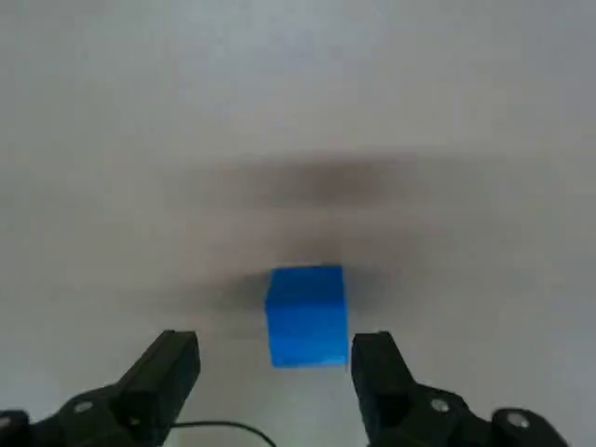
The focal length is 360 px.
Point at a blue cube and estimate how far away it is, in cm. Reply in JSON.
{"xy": [307, 309], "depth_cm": 21.4}
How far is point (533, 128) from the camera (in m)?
0.221
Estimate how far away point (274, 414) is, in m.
0.307
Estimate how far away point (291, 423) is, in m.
0.310
